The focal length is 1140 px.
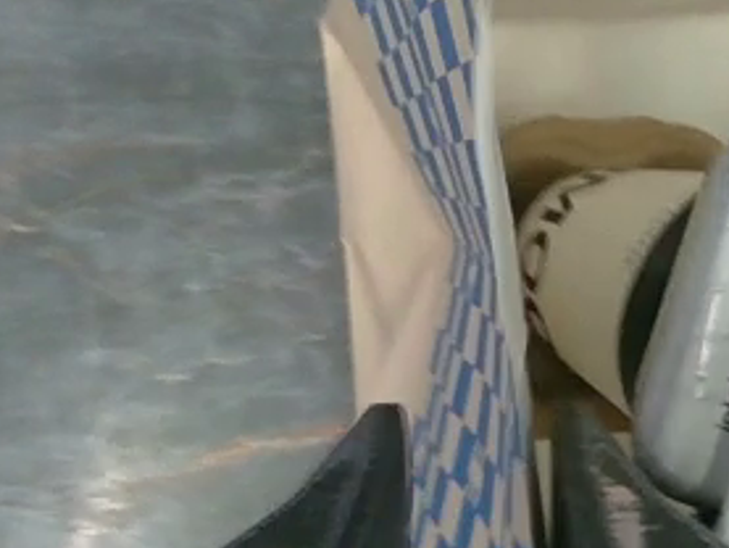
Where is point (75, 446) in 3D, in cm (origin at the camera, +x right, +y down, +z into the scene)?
(-9.3, 5.7, 38.4)

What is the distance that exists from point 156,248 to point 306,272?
51 millimetres

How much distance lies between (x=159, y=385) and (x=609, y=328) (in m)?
0.160

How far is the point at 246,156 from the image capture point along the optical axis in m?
0.404

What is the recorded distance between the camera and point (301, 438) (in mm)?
389

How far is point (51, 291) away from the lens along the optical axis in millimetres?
392

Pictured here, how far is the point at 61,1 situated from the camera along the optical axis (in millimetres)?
409

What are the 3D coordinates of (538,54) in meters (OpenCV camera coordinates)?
(0.065, -0.081, 0.416)

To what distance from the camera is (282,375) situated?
392 millimetres

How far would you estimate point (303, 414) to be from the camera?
15.36 inches

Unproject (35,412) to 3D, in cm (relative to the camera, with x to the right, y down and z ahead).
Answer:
(-10.6, 4.5, 38.5)

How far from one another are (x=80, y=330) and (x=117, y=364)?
0.055 ft

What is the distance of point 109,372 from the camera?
0.389 meters

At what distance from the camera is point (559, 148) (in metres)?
0.394

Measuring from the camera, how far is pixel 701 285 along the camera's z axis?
11.3 centimetres
